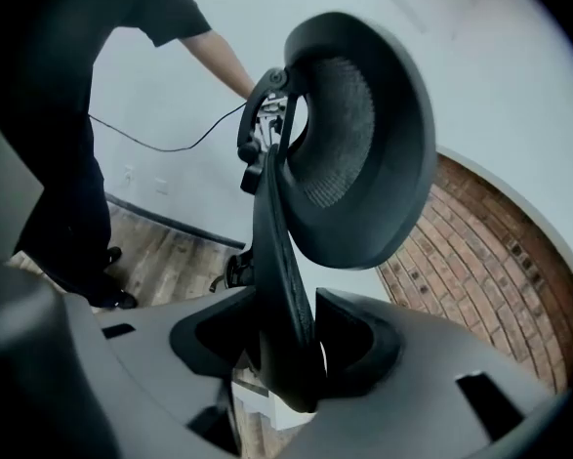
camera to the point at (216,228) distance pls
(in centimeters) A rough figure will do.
111 cm
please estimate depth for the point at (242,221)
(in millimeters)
1097 mm
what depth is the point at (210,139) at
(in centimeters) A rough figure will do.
69 cm
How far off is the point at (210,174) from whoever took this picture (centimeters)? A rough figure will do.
82 cm
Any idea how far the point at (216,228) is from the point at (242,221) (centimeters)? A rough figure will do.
23 cm
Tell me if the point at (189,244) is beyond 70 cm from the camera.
yes
